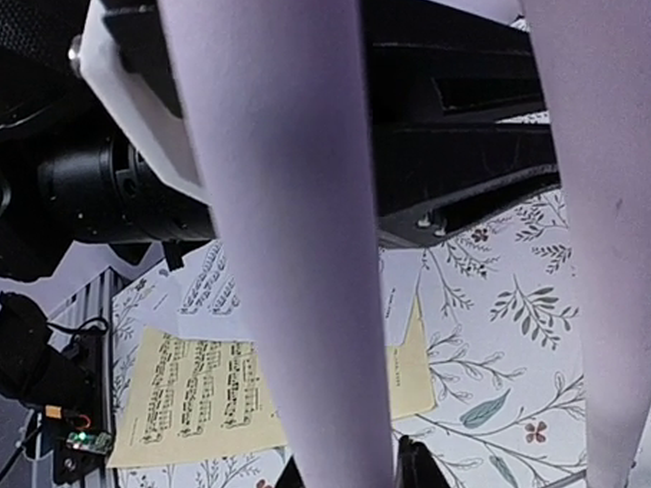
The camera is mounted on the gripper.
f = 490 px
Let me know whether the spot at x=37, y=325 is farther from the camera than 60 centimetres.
no
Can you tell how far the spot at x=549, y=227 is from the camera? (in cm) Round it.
34 centimetres
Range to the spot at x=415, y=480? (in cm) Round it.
8 centimetres
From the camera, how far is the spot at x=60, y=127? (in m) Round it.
0.15 metres
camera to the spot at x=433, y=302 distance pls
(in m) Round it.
0.35 metres
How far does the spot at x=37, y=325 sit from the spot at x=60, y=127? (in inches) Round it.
13 inches
